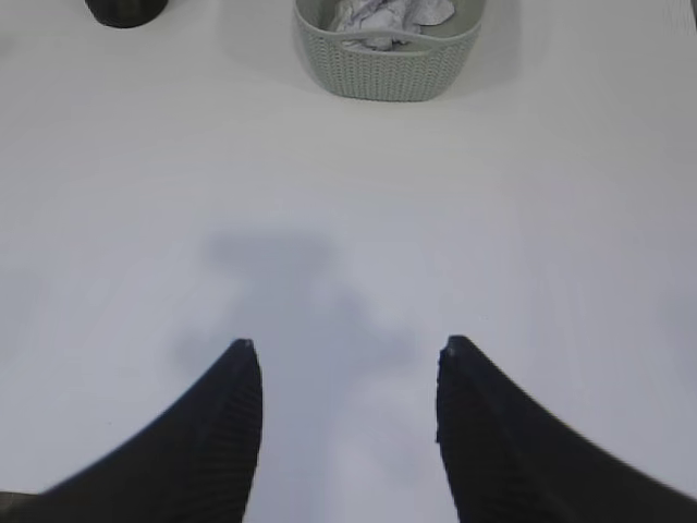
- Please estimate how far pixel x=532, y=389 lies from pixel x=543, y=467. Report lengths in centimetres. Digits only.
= 34
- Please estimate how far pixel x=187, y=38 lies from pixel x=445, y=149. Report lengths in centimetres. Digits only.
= 27
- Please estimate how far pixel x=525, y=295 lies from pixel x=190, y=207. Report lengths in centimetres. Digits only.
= 28
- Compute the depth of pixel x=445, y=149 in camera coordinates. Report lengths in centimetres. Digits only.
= 47
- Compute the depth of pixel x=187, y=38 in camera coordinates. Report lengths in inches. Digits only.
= 20
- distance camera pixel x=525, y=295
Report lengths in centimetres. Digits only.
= 41
